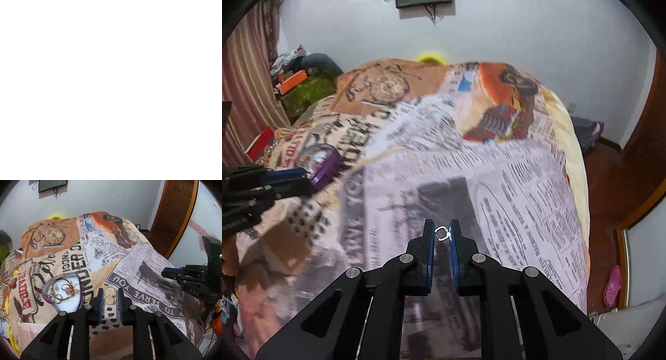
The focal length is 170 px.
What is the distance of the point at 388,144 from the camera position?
0.25 meters

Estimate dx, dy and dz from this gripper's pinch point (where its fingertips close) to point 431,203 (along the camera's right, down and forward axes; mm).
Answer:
(-9, -15, 49)

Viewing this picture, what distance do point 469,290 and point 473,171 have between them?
149 mm

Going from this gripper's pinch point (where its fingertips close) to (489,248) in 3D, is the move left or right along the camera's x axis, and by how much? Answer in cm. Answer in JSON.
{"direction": "right", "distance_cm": 4.8}

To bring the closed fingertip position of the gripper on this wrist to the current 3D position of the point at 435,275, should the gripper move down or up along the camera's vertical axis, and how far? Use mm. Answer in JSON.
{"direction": "down", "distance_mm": 42}

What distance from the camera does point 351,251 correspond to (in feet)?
0.43

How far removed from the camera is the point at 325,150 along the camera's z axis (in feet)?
0.81

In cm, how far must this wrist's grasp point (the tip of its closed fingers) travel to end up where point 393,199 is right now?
6.9

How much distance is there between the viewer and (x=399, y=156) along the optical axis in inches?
7.88

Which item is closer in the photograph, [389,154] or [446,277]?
[446,277]

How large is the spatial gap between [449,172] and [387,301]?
6.24 inches

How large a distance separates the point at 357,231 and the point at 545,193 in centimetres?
21.7

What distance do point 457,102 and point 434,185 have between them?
0.806 ft

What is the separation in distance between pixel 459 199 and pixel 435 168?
0.149 feet

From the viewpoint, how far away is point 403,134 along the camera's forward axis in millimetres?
256

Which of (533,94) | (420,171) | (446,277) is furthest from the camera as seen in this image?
(533,94)

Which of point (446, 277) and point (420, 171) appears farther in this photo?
point (420, 171)

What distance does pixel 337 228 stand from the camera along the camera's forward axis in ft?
0.49

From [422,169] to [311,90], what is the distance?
5.402 feet

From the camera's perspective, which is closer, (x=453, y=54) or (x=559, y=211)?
(x=559, y=211)

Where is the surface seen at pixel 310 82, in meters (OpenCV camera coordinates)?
(-1.150, -0.913, 1.016)

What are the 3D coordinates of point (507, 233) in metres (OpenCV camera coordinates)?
(0.070, 0.052, 0.160)

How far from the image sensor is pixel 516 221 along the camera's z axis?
0.17 metres

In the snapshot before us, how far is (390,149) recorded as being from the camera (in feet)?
0.73

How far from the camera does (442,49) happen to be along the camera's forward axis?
3.274 feet

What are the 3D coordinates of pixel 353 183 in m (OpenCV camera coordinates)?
(-0.097, 0.001, 0.178)

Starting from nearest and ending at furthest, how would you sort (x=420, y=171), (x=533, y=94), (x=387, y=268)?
(x=387, y=268) → (x=420, y=171) → (x=533, y=94)
